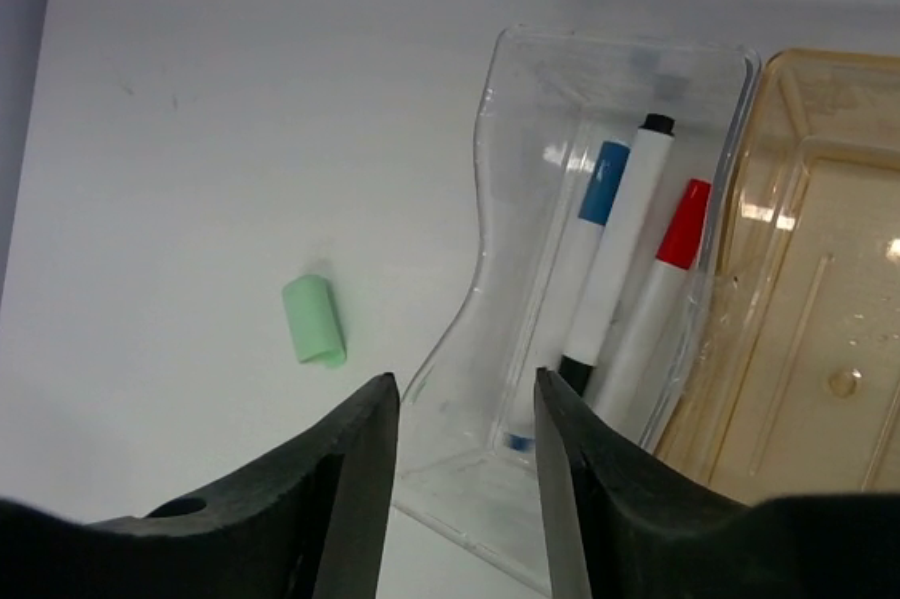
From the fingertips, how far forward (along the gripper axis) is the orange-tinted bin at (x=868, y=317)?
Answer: 42 mm more.
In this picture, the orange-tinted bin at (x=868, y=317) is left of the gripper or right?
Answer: Hmm, right.
